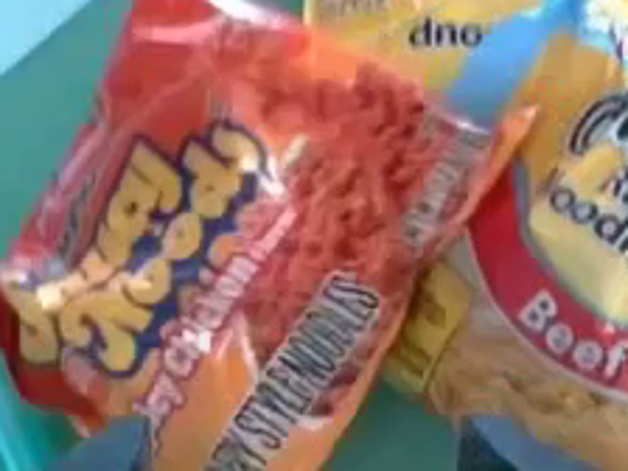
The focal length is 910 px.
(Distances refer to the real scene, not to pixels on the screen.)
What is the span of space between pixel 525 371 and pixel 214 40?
0.123 m

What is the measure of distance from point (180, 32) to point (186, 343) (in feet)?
0.299

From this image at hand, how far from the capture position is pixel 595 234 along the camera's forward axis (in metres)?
0.226

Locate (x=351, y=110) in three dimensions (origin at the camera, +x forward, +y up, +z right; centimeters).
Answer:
(24.3, 3.2, 0.9)

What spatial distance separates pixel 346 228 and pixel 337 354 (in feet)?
0.103

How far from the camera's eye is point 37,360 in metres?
0.243

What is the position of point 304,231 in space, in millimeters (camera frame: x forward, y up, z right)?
(228, 1, -3)

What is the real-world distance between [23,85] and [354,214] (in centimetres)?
16.2

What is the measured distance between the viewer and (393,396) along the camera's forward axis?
265 millimetres

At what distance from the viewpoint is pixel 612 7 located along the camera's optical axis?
272 millimetres

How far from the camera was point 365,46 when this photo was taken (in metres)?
0.287

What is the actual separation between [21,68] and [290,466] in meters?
0.192

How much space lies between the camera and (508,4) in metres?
0.281

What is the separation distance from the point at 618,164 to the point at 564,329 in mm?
42

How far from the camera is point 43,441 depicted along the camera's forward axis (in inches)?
10.19

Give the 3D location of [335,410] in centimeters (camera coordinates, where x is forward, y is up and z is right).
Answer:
(22.4, -4.4, 0.5)

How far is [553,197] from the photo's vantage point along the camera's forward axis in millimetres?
231

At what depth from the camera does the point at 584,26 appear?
249mm
